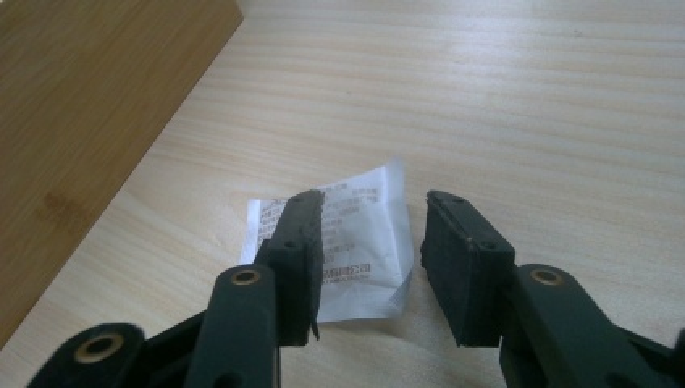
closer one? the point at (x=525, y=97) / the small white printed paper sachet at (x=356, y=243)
small white printed paper sachet at (x=356, y=243)
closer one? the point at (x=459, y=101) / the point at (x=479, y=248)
point at (x=479, y=248)
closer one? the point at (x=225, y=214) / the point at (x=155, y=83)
point at (x=225, y=214)
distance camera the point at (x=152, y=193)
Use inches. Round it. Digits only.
6
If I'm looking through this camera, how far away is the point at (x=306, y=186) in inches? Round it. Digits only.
6
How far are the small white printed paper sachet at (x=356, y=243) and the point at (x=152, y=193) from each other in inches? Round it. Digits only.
4
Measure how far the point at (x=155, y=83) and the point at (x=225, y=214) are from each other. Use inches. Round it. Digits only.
3
